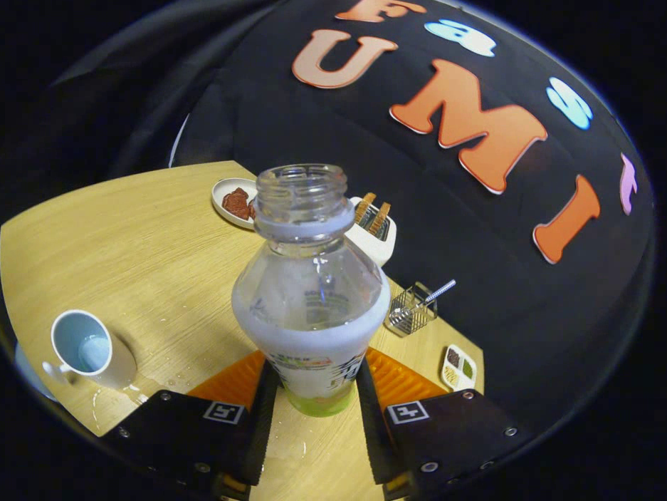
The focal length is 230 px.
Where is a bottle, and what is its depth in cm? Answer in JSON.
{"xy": [310, 288], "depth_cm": 7.7}
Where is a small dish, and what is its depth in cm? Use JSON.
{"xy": [225, 186], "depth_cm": 58.3}
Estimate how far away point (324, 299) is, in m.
0.077
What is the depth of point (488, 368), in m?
0.574
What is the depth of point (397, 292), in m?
0.587
